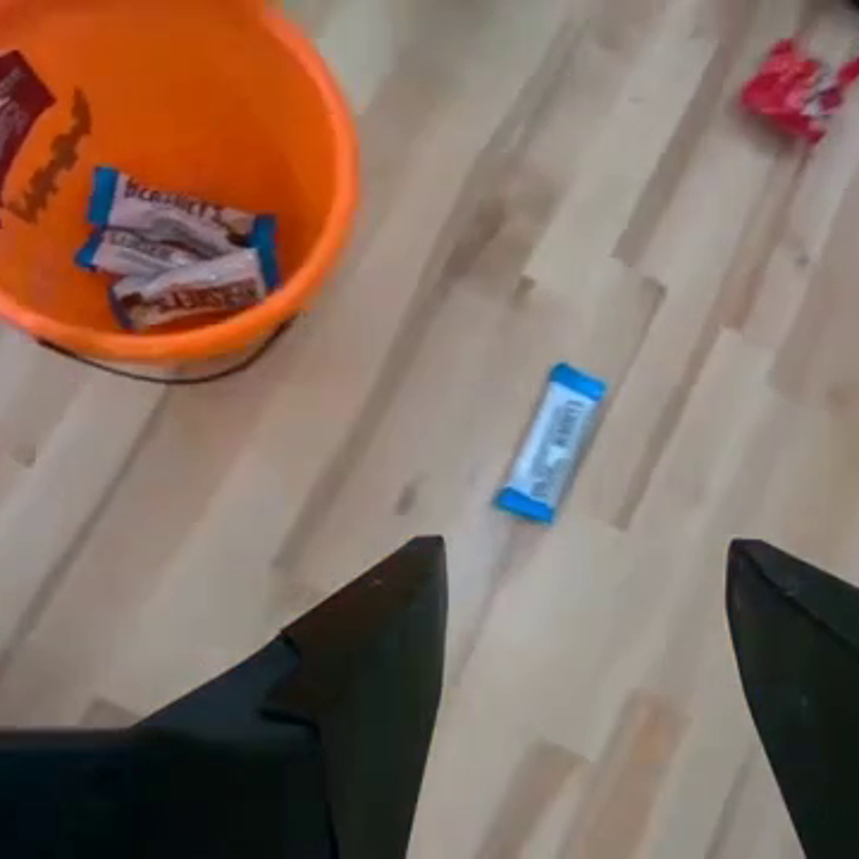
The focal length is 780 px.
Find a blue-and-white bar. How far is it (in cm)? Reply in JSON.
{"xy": [549, 442], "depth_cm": 45.8}
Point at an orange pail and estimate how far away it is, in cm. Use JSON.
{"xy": [120, 165], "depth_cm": 39.8}
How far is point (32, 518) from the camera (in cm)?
39.4
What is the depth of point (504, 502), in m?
0.448
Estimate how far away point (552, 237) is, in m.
0.487
